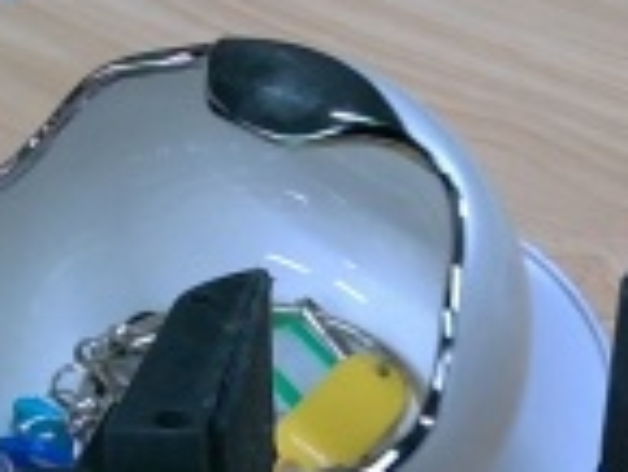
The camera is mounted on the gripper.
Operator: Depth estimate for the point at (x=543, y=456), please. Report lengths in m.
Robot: The camera is 0.241 m from the point at (x=543, y=456).
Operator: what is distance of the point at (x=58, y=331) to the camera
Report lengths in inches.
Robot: About 9.5 in from the camera.
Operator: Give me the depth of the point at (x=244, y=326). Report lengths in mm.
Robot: 93 mm or so.
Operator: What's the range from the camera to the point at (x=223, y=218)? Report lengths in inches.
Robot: 10.1 in.
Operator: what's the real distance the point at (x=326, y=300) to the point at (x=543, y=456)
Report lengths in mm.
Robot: My estimate is 70 mm.
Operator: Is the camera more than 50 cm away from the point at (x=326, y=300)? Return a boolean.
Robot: False
